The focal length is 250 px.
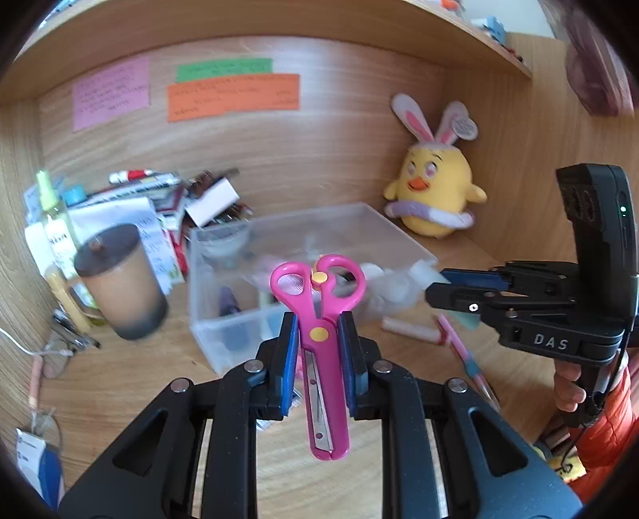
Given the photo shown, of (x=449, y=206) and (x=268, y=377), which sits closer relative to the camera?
(x=268, y=377)

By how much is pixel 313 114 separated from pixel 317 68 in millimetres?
84

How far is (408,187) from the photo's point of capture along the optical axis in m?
0.414

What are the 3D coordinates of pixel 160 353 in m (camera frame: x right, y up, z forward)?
(-0.179, -0.107, 0.219)

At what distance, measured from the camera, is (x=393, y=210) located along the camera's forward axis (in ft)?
1.407

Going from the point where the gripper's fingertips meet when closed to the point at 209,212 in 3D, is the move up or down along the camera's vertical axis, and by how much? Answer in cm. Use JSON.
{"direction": "up", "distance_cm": 9.8}

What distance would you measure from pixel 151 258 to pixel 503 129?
1.975 feet

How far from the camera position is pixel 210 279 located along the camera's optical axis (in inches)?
11.92

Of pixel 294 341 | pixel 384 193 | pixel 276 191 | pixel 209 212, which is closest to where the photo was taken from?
pixel 294 341

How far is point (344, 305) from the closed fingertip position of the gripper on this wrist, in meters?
0.017

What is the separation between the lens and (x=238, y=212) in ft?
1.175

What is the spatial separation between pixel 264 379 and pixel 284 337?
23mm

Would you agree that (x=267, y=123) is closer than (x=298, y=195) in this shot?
Yes

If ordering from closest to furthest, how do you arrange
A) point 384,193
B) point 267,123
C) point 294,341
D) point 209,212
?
1. point 294,341
2. point 209,212
3. point 267,123
4. point 384,193

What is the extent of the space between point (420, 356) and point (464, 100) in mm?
479

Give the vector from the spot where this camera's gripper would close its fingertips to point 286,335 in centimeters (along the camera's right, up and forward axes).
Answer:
(-1.4, 0.2, -3.2)

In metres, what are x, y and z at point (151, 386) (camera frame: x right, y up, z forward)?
(-0.173, -0.132, 0.183)

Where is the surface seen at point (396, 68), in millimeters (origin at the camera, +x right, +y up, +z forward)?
(146, 364, 347)

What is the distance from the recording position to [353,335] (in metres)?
0.099

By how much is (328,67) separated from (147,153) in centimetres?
32.4

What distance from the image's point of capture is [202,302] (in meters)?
0.210

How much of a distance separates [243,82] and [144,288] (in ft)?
1.039

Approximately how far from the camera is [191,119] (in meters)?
0.291

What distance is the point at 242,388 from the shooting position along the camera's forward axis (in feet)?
0.219

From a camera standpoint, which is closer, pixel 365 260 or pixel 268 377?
pixel 268 377

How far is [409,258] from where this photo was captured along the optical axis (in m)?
0.298

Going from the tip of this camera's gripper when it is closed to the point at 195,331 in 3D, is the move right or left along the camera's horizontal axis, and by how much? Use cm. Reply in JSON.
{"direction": "left", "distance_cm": 9.5}
